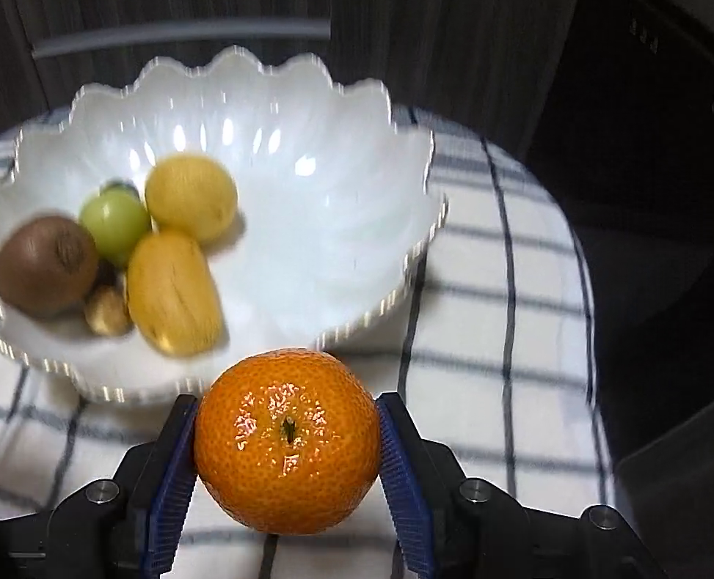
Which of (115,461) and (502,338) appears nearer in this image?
(115,461)

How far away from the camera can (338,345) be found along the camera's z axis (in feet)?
0.836

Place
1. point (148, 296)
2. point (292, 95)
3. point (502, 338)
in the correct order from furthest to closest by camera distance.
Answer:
point (292, 95), point (502, 338), point (148, 296)

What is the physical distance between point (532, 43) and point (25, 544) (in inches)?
34.54

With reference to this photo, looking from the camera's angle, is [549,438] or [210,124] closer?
[549,438]

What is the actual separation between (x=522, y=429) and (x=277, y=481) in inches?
7.42

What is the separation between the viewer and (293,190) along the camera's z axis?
0.318 metres

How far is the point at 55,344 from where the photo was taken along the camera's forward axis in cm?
19.8

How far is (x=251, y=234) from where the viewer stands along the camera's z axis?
11.43 inches

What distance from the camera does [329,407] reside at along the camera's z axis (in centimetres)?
9.7

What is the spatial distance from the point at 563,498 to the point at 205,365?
21.0 cm

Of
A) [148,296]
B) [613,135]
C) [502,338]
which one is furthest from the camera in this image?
[613,135]

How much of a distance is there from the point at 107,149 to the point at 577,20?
71.3 centimetres

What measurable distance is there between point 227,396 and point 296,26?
74.2 centimetres

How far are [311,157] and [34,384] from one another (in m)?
0.245

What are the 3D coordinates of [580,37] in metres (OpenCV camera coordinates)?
(0.378, -0.398, 0.584)

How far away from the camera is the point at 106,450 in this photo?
201 millimetres

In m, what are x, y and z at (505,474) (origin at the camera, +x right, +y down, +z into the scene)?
(0.082, 0.097, 0.219)

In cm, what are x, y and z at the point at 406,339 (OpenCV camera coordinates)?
(2.9, 2.9, 26.3)

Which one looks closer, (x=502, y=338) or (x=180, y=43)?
(x=502, y=338)

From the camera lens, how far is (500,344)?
0.880ft

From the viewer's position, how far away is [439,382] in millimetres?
249

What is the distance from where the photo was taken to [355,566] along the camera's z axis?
0.608 feet
